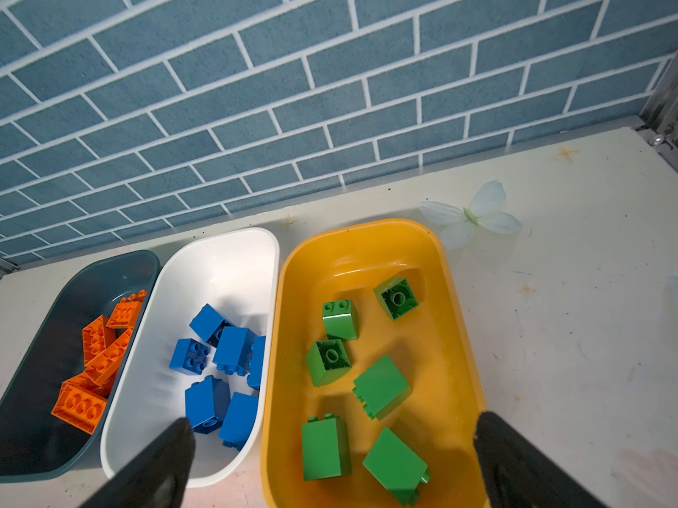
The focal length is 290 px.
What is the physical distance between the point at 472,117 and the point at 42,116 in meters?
0.577

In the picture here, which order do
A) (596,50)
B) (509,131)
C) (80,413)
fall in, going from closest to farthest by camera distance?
(80,413) < (596,50) < (509,131)

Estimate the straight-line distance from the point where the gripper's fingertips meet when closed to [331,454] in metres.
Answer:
0.167

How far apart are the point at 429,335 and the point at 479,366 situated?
50 mm

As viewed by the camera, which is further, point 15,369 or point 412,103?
point 15,369

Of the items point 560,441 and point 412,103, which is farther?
point 412,103

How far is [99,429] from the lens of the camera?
25.7cm

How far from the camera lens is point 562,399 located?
240mm

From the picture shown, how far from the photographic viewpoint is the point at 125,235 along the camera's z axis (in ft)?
1.862

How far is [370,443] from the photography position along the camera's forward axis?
25.3 centimetres

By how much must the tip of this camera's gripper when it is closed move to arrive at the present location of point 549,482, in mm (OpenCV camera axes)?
(51, -5, -28)

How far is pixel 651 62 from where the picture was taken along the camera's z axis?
1.180ft

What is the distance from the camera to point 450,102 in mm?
386

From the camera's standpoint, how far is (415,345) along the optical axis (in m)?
0.291

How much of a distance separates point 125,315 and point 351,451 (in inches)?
13.41

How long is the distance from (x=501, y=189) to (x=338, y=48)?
0.831ft

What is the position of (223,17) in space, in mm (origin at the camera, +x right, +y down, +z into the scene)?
(-121, -232, 307)

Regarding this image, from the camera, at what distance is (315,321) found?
0.333 m

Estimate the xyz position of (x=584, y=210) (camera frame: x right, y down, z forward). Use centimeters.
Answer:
(27.4, -4.6, 33.0)

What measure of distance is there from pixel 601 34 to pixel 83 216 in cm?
80.6

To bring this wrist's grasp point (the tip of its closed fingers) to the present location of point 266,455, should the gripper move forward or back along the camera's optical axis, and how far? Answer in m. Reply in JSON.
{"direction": "forward", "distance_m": 0.117}

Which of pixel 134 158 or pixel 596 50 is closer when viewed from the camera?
pixel 596 50

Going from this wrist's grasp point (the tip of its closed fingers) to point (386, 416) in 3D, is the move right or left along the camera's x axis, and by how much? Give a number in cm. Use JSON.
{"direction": "right", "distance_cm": 4.7}

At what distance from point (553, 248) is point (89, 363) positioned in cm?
57.3

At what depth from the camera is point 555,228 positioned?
32.7 centimetres

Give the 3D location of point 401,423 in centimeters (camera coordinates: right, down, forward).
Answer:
(5.6, 14.4, 25.6)

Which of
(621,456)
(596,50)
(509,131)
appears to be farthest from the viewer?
(509,131)
